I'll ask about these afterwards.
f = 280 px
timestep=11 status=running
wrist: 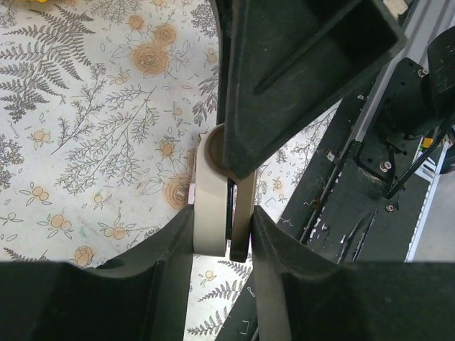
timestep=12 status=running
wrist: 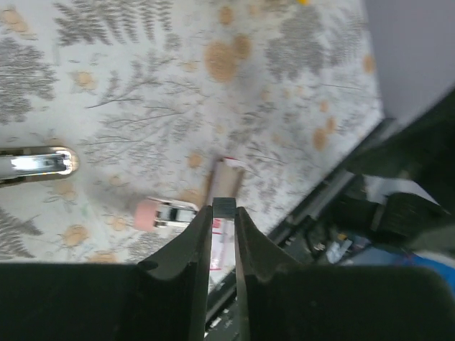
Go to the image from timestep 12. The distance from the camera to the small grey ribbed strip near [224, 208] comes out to 14.8cm.
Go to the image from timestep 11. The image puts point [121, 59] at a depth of 33.7cm.
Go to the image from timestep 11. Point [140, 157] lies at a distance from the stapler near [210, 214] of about 20.3cm.
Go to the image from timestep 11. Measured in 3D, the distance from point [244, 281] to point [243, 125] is 22.6cm.
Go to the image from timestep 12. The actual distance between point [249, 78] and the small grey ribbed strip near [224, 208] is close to 25.1cm.
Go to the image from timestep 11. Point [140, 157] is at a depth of 30.9cm.
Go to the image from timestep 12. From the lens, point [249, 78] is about 35.6cm away.
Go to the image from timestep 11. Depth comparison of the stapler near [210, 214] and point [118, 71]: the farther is point [118, 71].
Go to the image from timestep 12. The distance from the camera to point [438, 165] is 21.4cm.
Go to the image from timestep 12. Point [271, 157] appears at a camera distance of 39.1cm.
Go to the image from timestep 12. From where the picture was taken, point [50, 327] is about 2.9cm away.
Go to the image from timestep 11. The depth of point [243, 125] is 11.6cm.
